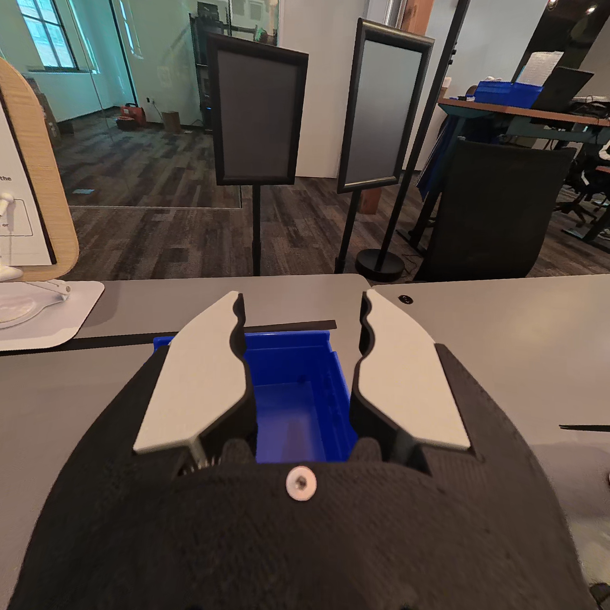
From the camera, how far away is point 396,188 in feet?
12.534

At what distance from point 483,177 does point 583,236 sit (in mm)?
3431

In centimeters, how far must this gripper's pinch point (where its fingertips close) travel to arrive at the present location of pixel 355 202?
71.7

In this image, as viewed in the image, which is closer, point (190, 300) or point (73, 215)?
point (190, 300)

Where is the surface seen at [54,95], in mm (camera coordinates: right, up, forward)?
(-4215, 3530, 4312)

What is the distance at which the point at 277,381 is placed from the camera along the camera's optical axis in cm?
37.8

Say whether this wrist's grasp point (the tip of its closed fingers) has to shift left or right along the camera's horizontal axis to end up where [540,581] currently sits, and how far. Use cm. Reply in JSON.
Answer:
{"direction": "right", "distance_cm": 3.9}

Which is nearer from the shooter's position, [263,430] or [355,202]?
[263,430]

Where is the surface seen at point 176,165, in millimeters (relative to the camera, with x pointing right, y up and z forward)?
(-1841, 2005, 3667)

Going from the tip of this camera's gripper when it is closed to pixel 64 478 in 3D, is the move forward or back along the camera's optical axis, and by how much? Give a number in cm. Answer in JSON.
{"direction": "back", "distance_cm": 9.1}

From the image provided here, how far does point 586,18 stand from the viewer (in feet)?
13.827

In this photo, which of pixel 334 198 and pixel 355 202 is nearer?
pixel 355 202

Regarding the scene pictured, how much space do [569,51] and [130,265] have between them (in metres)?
7.626

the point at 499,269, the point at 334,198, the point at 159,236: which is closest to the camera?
the point at 499,269

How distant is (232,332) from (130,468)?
0.161 ft

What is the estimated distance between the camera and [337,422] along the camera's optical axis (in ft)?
0.929

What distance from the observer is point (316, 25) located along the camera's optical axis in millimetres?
2802

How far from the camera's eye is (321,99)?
324.3 centimetres

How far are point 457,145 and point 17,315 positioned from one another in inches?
42.47

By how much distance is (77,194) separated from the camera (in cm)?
254.8

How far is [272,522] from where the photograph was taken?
45mm

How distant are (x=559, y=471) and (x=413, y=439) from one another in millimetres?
478

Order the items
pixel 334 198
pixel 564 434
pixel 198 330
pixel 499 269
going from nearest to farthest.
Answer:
pixel 198 330, pixel 564 434, pixel 499 269, pixel 334 198

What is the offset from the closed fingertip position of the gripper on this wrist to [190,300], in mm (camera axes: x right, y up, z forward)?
(-224, 3, 356)

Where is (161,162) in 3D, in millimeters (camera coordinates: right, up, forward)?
(-2085, 2072, 3713)

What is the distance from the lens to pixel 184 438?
0.062 meters

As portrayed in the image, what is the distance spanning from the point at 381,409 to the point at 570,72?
2590 millimetres
